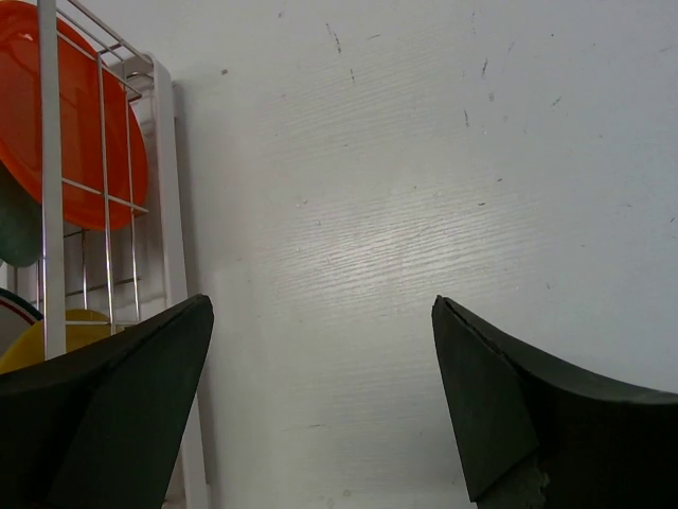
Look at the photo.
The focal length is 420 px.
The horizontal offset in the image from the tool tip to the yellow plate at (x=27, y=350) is 163 millimeters to the left.
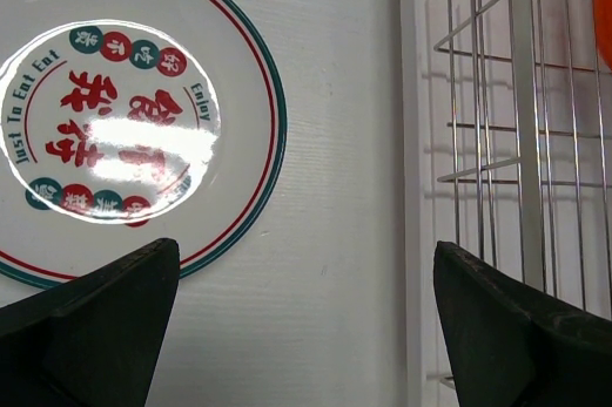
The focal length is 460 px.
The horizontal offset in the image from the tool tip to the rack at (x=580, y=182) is 230 millimeters to the right.
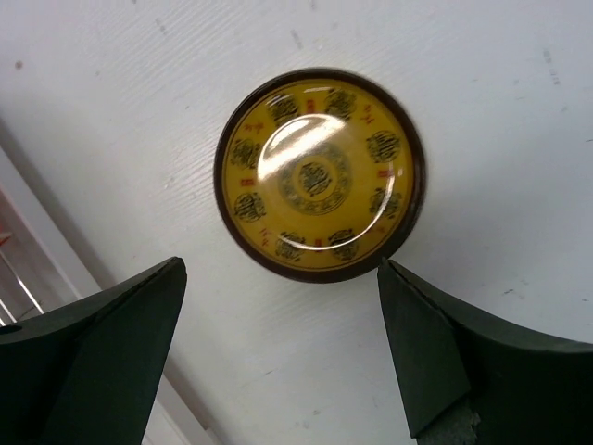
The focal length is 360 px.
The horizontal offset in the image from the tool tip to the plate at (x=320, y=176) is 23 millimeters to the right.
